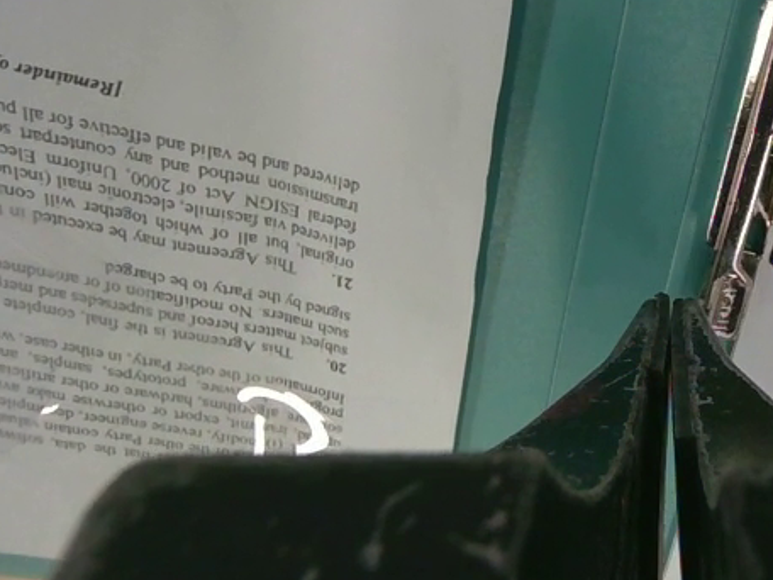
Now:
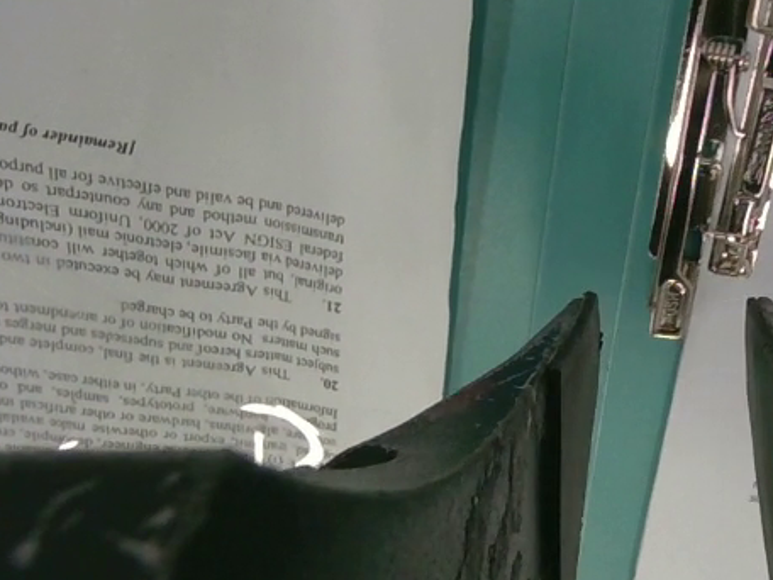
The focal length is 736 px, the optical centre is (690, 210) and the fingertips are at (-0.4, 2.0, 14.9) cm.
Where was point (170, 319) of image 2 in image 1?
[160, 285]
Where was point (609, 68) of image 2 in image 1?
[674, 26]
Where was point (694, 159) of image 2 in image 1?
[766, 137]
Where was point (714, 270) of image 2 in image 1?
out of view
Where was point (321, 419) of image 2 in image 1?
[326, 404]
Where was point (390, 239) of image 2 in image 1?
[411, 211]
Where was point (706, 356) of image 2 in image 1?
[758, 359]
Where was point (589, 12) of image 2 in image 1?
out of view
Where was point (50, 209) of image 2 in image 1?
[24, 154]
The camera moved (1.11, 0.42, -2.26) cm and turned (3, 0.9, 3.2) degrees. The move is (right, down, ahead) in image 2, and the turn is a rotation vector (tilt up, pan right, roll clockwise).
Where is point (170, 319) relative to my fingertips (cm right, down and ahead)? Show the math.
Same point in image 1: (160, 285)
Lens distortion: small
Corrected for the turn = (160, 285) rotated by (-3, -0.9, -3.2) degrees = (144, 356)
Shift in y = 356 - 319 = 37 px
Pixels from centre = 356 - 210 = 146 px
Depth = (focal length · move down - pixels from centre · move ahead) / shift = (736 · 0.42 - 146 · (-2.26)) / 37 = (309.12 - (-329.96)) / 37 = 639.08 / 37 = 17.3 cm
Right of the camera ≈ -12.4 cm
Down from the camera ≈ 2.6 cm
Offset = (right, down, depth) - fingertips = (-12.4, 2.6, 17.3) - (-0.4, 2.0, 14.9) = (-12.0, 0.6, 2.4) cm
Between the fingers? no
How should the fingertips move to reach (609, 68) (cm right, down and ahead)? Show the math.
Same point in image 1: (674, 26)
Lens distortion: small
Corrected for the turn = (674, 26) rotated by (-3, -0.9, -3.2) degrees = (654, 68)
Shift in x = 654 - 609 = 45 px
Pixels from centre = 654 - 690 = -36 px
Depth = (focal length · move right - pixels from centre · move ahead) / shift = (736 · 1.11 - (-36) · (-2.26)) / 45 = (816.96 - 81.36) / 45 = 735.6 / 45 = 16.3 cm
Right of the camera = (x - centre x) · depth / focal length = (609 - 690) · 16.3 / 736 = -1.8 cm
Down from the camera = (y - centre y) · depth / focal length = (68 - 210) · 16.3 / 736 = -3.1 cm
Offset = (right, down, depth) - fingertips = (-1.8, -3.1, 16.3) - (-0.4, 2.0, 14.9) = (-1.4, -5.1, 1.4) cm
Between the fingers? no
